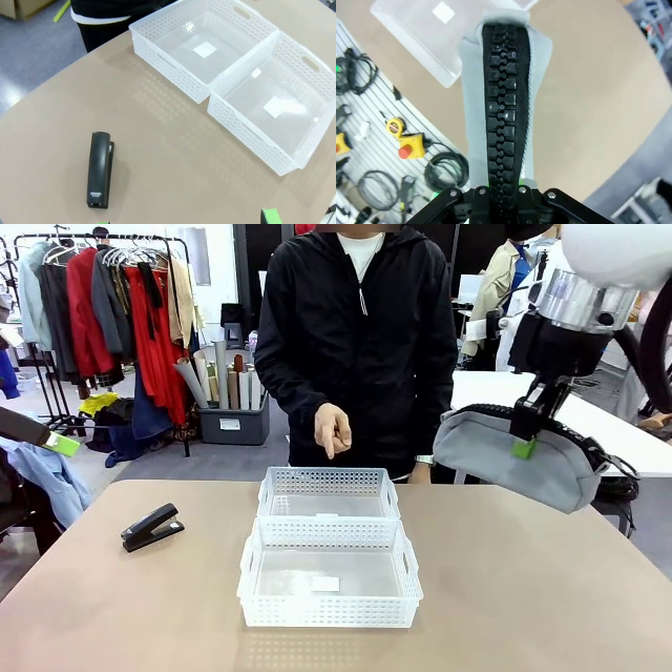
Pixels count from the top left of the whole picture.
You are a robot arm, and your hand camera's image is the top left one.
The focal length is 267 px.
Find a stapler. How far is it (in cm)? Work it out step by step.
Position in the image: (99, 167)
Opposite edges: (95, 208), (104, 132)
Size in the image = √((104 − 95)² + (208 − 132)²) = 77 px
Actual size ≈ 11.9 cm
Distance = focal length × actual size / size in the image = 267 × 11.9 / 77 = 41.3 cm
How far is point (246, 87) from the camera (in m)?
0.557
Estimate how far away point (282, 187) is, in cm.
46.8
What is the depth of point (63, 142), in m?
0.461
